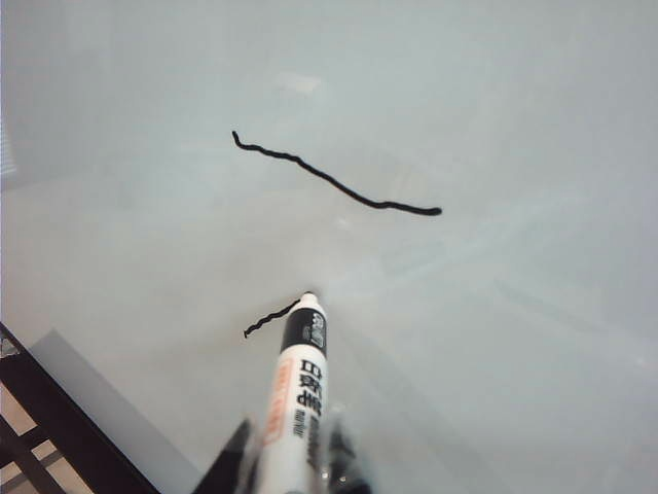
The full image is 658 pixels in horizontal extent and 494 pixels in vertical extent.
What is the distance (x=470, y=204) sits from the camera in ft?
0.465

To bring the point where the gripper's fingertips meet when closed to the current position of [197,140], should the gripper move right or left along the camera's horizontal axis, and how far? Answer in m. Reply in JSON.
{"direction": "left", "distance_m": 0.052}

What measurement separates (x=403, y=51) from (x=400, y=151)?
0.096 ft

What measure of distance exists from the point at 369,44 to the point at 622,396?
0.416 feet

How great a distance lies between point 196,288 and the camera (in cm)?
24.5

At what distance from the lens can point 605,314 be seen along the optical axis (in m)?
0.129

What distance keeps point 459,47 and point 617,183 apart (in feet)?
0.180

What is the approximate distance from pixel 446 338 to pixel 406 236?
3.8 cm

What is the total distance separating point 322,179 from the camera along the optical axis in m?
0.172

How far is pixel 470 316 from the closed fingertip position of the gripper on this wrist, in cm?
8.0

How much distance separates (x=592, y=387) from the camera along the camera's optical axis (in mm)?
137

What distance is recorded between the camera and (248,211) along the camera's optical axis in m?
0.202

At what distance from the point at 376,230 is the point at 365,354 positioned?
5.4 centimetres

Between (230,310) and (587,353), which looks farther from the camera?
(230,310)

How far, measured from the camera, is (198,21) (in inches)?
7.23

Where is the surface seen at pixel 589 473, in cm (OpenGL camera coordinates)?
(7.9, -7.1, -14.5)

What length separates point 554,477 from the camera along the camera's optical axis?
153mm

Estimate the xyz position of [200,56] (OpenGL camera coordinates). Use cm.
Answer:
(-5.4, 7.6, -18.9)

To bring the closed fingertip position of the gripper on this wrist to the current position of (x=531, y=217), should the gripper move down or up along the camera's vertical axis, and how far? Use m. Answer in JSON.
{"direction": "up", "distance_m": 0.045}

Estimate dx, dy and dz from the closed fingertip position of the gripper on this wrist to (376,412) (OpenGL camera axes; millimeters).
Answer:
(26, -31, -97)

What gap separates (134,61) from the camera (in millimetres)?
216

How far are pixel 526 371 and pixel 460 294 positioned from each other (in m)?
0.031

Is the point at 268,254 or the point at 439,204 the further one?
the point at 268,254

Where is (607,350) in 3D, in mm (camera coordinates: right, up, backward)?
(76, -29, -132)
